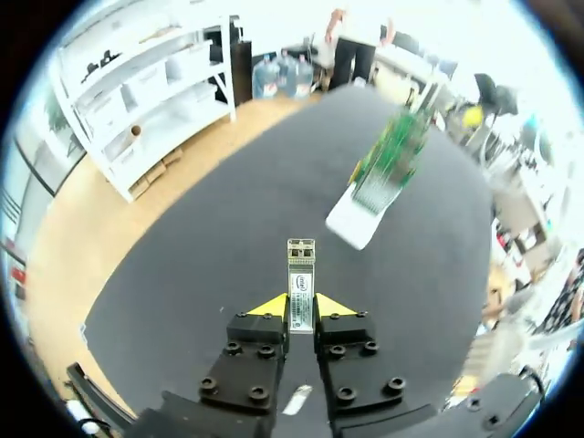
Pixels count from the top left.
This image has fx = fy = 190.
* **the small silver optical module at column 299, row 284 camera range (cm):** 10.6
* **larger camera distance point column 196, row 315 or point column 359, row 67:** point column 359, row 67
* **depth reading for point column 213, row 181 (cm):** 32.4
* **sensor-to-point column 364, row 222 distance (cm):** 32.1
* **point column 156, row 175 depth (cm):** 111.7
